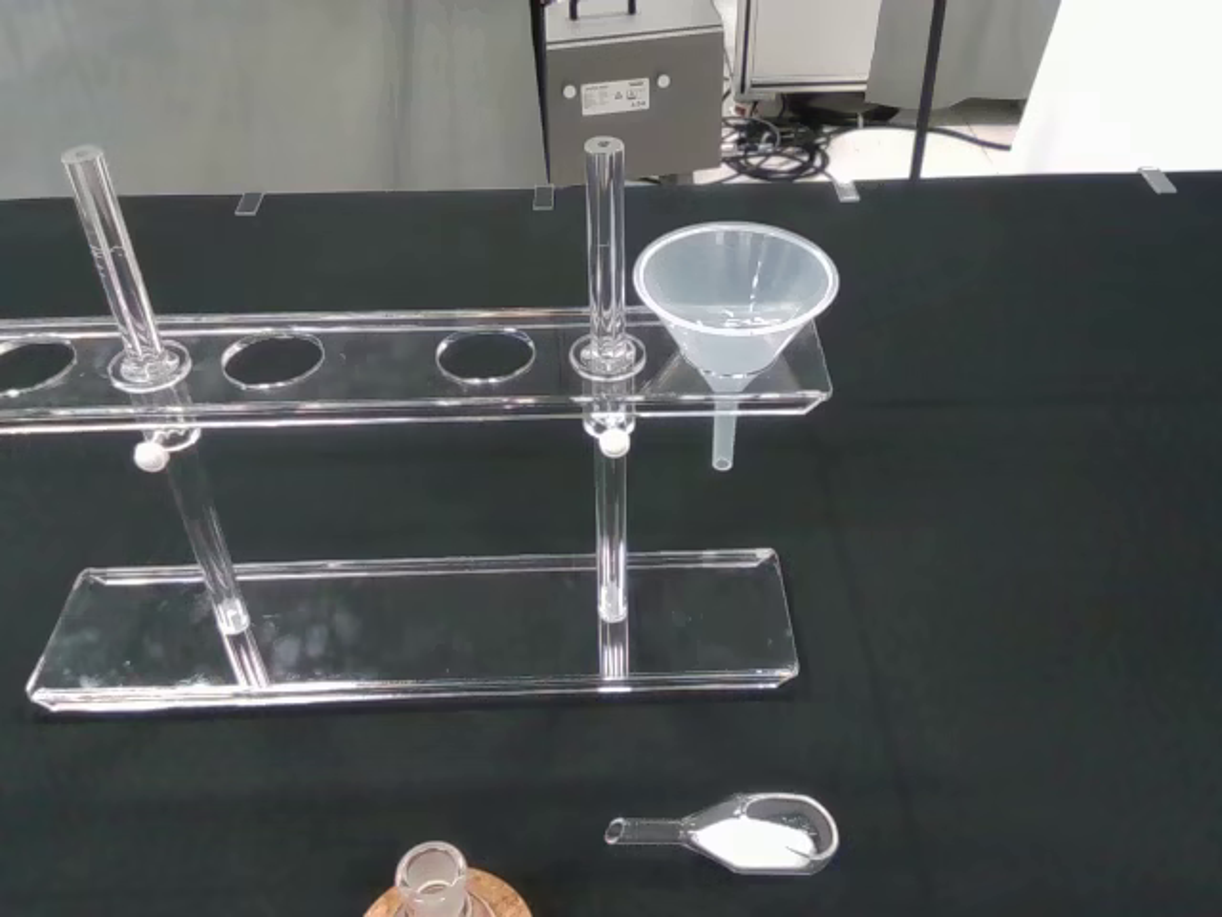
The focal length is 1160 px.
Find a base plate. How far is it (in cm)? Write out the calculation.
Position in the image: (350, 631)
Edge pixels: (50, 642), (787, 617)
Apparent span = √((787 - 50)² + (642 - 617)²) = 737 px
Actual span ≈ 40.7 cm
Distance = focal length × actual span / apparent span = 1160 × 40.7 / 737 = 64.1 cm
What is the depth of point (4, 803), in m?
0.571
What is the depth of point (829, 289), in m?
0.503
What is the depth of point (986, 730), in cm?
60.0
